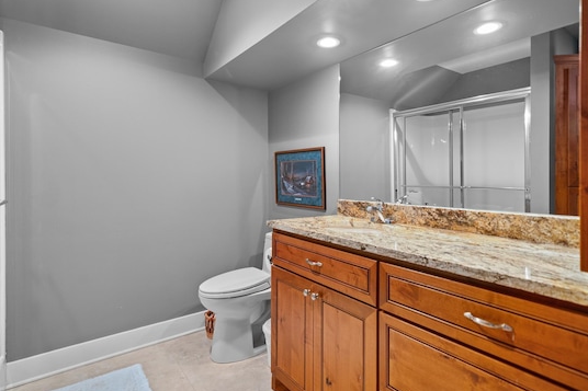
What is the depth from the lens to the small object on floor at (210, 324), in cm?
230.7
